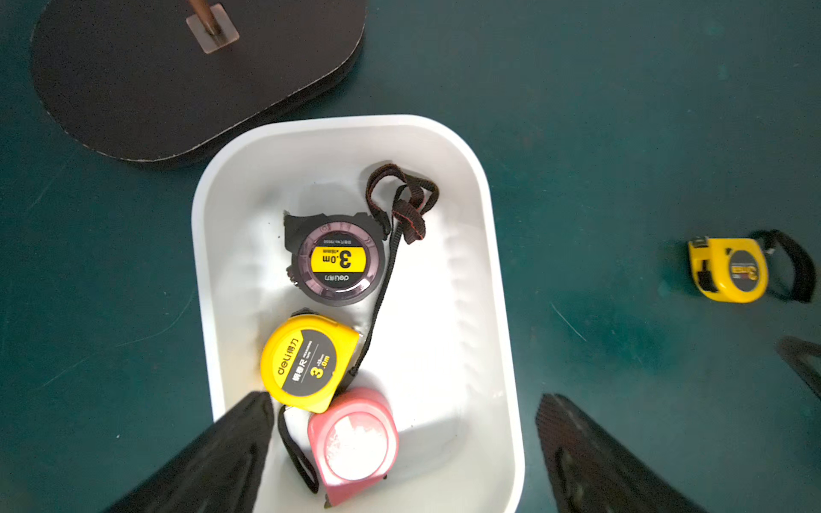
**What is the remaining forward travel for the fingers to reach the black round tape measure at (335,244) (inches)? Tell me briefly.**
Roughly 4.0 inches ahead of the tips.

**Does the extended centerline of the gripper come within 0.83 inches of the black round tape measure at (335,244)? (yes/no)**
No.

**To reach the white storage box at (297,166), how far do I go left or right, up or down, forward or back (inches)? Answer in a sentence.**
Head 2.9 inches to the left, 1.8 inches up and 5.4 inches forward.

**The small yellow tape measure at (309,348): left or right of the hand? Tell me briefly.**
Left, I think.

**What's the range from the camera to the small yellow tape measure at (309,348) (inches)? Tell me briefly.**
Depth: 7.4 inches.

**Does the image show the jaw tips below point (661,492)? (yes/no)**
No.

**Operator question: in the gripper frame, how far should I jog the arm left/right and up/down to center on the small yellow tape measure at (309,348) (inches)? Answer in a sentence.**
It's 2.5 inches to the left and 2.0 inches down in the gripper's frame.

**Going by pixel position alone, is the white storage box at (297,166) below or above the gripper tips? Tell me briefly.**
In the photo, the white storage box at (297,166) is above the gripper tips.

